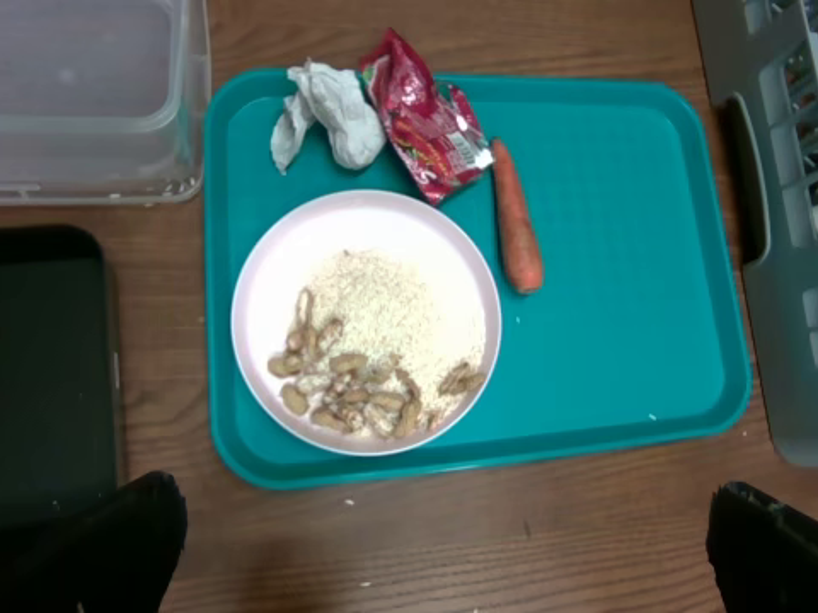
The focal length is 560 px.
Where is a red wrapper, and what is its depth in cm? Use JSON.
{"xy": [430, 120], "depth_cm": 42.6}
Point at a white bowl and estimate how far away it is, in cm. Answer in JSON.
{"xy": [362, 220], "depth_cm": 40.5}
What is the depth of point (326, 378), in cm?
37.7
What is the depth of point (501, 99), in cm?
46.1
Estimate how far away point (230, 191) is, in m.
0.398
